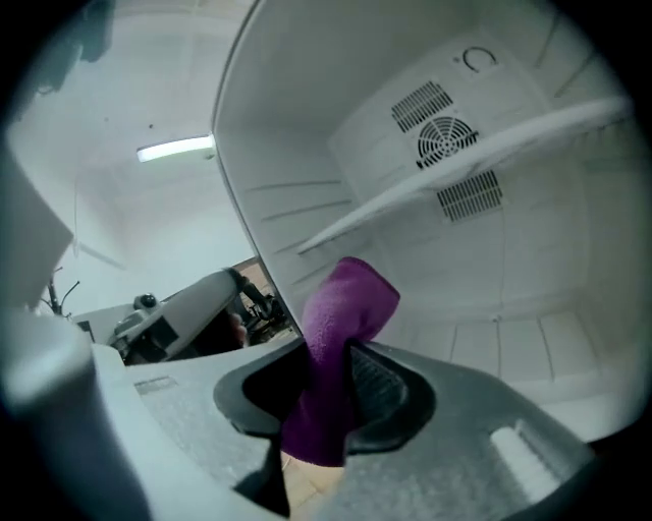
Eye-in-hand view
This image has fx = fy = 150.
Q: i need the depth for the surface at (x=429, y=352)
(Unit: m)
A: 0.184 metres
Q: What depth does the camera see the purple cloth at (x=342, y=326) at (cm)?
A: 9.9 centimetres
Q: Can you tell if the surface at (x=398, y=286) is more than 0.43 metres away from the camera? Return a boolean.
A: False
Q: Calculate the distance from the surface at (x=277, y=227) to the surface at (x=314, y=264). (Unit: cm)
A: 6.3 centimetres
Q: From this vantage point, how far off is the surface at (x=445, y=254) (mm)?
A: 214 millimetres
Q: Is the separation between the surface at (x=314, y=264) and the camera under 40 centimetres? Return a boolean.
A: True
